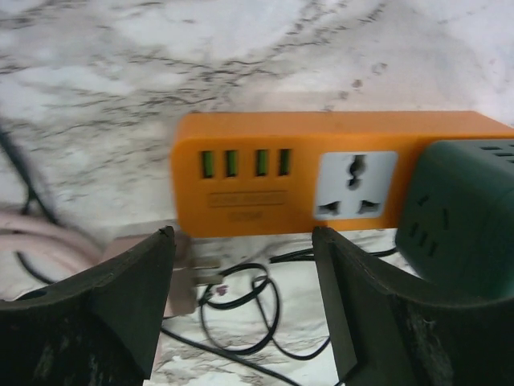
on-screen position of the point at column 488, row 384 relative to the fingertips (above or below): Below.
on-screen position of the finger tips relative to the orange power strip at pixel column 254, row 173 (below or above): Below.
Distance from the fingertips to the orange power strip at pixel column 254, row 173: 1.4 inches.
